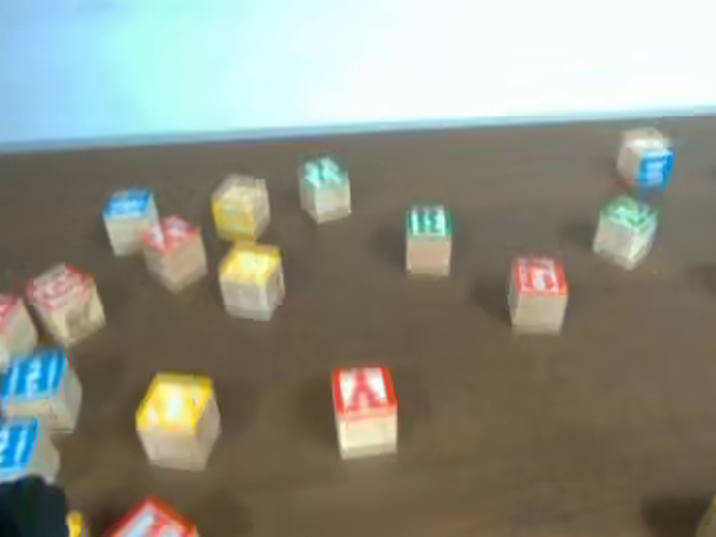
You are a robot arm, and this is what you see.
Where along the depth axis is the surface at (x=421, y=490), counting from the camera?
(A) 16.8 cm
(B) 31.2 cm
B
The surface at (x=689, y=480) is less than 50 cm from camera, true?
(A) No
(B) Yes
B
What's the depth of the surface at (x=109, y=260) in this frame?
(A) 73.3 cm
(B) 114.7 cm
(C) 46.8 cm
C
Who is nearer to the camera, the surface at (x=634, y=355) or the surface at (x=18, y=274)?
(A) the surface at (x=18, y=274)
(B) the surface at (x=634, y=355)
B
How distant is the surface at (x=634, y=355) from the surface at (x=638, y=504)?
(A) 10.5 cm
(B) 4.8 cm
A
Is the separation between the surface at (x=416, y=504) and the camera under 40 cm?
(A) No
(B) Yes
B
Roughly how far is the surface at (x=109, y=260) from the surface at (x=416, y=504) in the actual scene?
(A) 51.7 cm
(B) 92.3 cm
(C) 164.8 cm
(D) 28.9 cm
D
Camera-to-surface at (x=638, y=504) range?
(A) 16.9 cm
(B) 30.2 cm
B
